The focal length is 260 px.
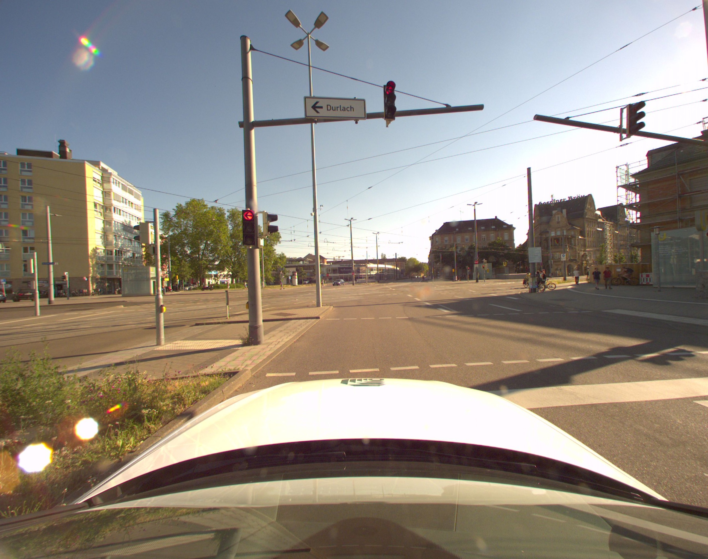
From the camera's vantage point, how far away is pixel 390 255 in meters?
49.3

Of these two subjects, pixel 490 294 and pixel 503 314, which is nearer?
pixel 503 314

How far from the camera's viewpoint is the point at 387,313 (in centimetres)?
1183

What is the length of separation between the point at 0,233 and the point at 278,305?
5849cm

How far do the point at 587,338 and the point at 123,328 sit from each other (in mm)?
14614

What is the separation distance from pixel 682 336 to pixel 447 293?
666 inches

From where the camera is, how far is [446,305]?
48.1ft

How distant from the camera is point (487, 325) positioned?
28.1 ft

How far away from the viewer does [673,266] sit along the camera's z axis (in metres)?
19.1

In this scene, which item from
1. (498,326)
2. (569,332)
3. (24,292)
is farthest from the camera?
(24,292)

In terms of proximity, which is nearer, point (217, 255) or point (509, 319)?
point (509, 319)

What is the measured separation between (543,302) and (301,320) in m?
14.5

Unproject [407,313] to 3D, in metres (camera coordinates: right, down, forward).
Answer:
(2.17, 1.57, 11.89)

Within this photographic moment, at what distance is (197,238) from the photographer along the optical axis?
54525 mm

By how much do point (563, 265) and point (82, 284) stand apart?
113251 mm

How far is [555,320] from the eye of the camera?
922 cm

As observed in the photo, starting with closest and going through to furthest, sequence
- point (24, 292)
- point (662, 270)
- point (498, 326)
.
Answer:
1. point (498, 326)
2. point (662, 270)
3. point (24, 292)

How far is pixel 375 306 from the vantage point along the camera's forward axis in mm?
14522

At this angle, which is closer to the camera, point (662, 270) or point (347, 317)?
point (347, 317)

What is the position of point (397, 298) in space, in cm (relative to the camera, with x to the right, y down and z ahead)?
(279, 148, 1944)

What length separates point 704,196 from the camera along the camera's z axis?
23.4m

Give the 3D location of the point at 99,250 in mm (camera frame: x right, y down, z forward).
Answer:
(-47269, -4881, 48236)

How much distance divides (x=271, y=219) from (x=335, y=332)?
354 cm
